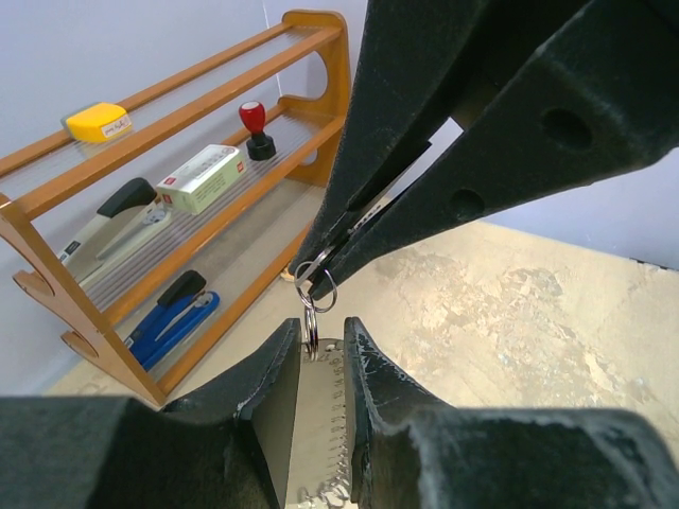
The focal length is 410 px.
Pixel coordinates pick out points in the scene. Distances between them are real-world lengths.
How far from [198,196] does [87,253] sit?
0.457 ft

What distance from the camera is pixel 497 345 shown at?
52.0 cm

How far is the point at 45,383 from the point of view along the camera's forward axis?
541 mm

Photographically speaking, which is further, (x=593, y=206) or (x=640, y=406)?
(x=593, y=206)

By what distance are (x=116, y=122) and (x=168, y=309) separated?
257mm

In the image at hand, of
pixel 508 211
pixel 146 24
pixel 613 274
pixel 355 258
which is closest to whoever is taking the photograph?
pixel 355 258

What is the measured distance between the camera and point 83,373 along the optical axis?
21.42 inches

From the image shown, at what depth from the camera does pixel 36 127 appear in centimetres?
47.2

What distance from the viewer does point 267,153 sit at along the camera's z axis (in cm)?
60.2

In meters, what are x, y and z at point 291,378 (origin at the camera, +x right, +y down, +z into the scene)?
(-0.015, 0.033, 0.113)

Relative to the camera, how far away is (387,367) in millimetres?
101

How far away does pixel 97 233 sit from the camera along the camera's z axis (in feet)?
1.44

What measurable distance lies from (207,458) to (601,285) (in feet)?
2.12

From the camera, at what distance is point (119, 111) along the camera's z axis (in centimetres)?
38.1

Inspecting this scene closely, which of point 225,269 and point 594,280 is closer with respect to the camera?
point 594,280

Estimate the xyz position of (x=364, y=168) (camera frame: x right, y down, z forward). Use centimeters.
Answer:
(0.5, -2.2, 10.2)

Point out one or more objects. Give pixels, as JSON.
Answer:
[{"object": "keyring", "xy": [311, 320]}]

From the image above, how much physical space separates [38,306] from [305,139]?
0.43 metres
